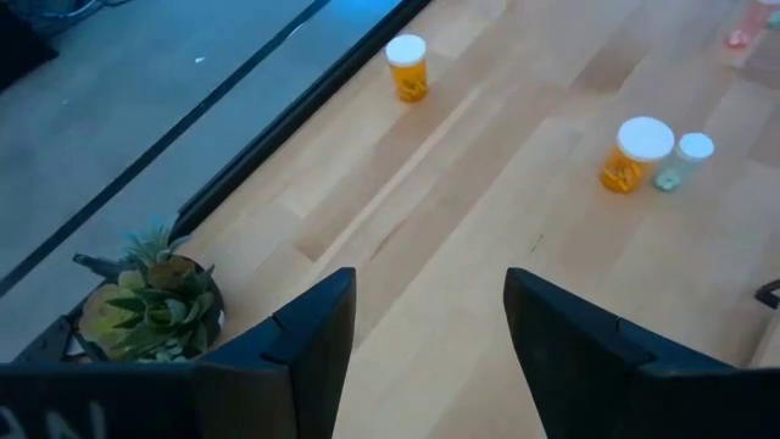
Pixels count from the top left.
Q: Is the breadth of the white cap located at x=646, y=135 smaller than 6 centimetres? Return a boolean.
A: true
